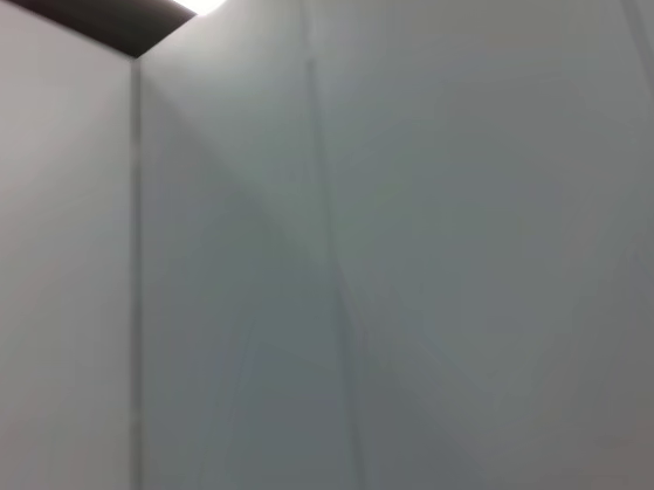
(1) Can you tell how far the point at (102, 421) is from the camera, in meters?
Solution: approximately 0.994m
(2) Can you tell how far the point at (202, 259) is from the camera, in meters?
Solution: approximately 1.020m
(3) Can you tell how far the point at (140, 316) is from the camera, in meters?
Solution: approximately 1.089m
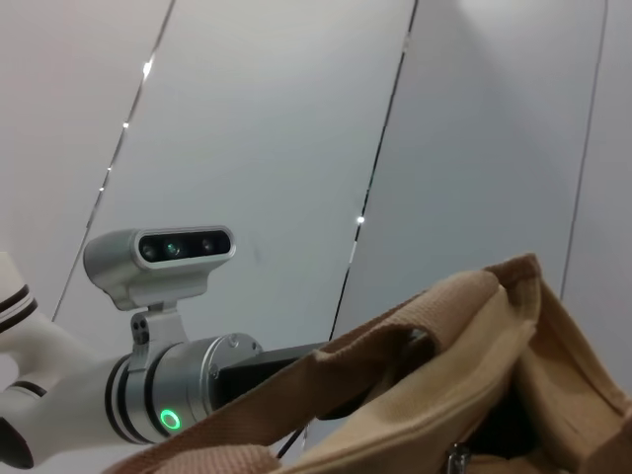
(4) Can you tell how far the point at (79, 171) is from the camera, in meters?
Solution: approximately 0.793m
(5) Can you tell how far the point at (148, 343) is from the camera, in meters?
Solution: approximately 0.321m
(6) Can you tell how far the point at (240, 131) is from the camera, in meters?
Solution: approximately 0.909m
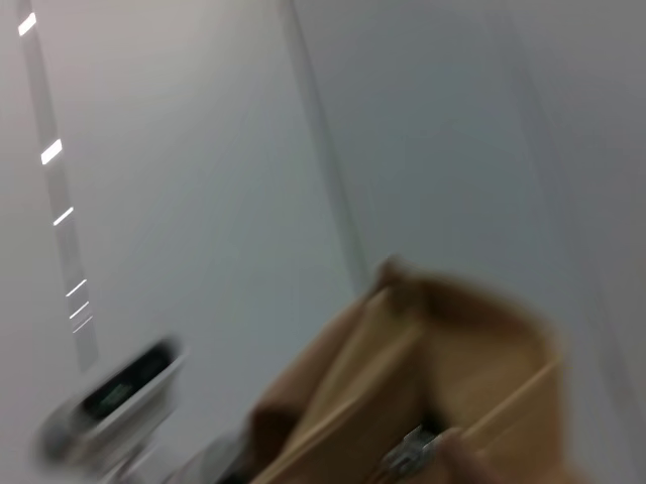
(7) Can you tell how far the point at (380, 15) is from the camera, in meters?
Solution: approximately 0.783m
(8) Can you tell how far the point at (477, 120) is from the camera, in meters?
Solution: approximately 0.667m
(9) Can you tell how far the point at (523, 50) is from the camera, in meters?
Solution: approximately 0.600m
